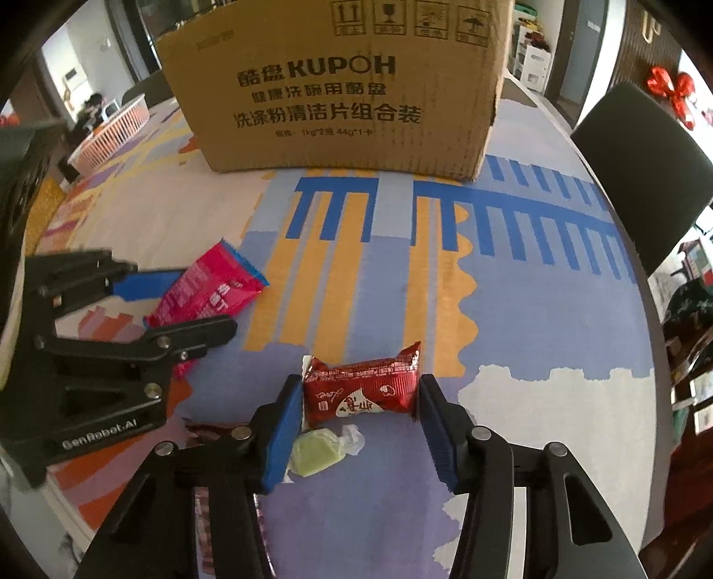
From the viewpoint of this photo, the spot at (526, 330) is 132 millimetres away.
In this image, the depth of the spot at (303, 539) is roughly 95 millimetres.
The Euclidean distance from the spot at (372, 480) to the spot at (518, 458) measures 69 millimetres.
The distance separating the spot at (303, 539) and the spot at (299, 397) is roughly 76 millimetres.
